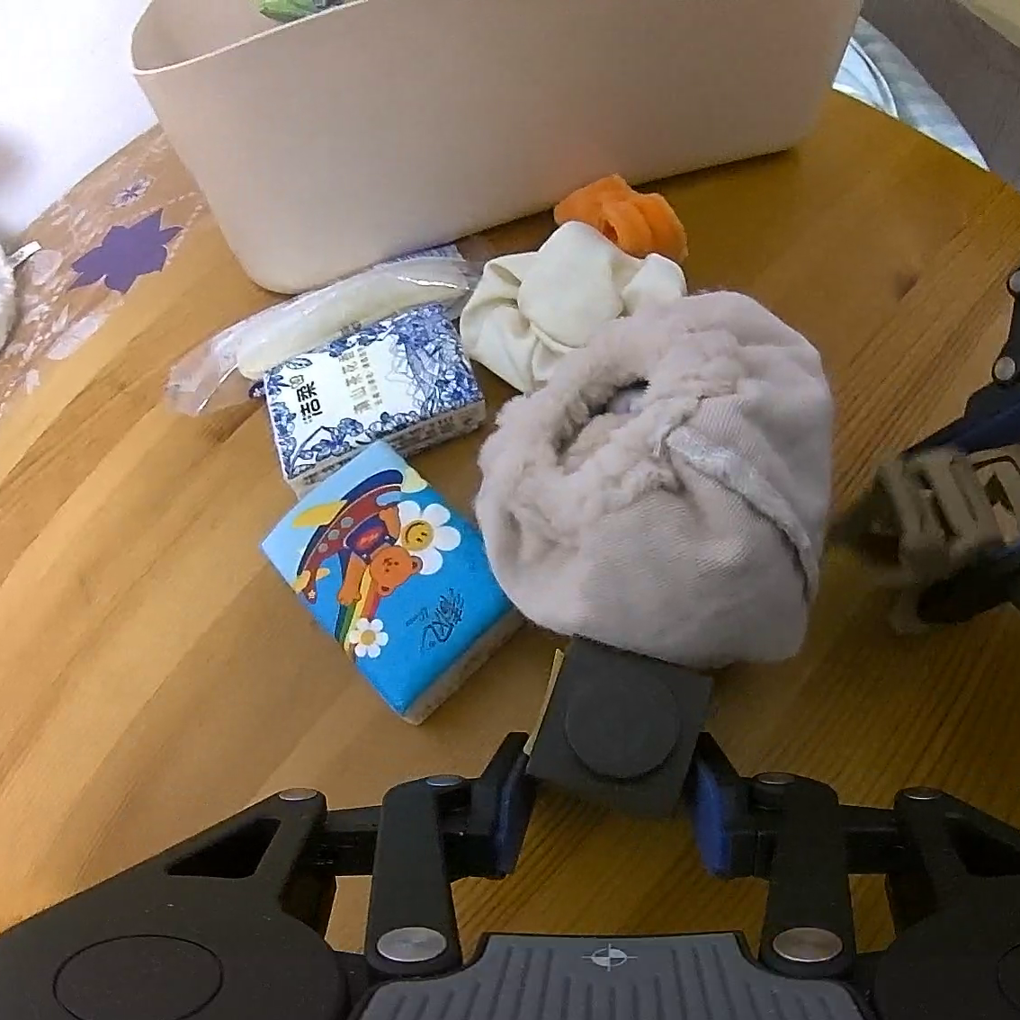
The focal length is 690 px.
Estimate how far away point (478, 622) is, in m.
0.163
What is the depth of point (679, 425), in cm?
12.7
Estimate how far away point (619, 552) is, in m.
0.129
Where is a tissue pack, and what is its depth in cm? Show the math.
Pixel: (395, 574)
Edges: (331, 635), (463, 520)
Size in the image = √((463 - 331)² + (635 - 520)²) = 175 px
True size ≈ 4.5 cm
Distance from the camera = focal length · true size / size in the image = 690 · 4.5 / 175 = 17.7 cm
